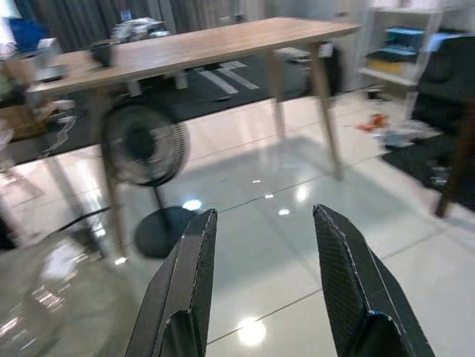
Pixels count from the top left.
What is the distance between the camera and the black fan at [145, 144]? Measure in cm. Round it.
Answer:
The black fan at [145, 144] has a depth from the camera of 101 cm.
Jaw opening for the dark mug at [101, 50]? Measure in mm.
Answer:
Side to side, the width of the dark mug at [101, 50] is about 58 mm.
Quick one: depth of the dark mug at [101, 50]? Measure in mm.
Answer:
From the viewpoint of this photo, the dark mug at [101, 50] is 914 mm away.
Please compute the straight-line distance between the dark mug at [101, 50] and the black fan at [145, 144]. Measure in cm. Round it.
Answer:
The direct distance between the dark mug at [101, 50] and the black fan at [145, 144] works out to 31 cm.
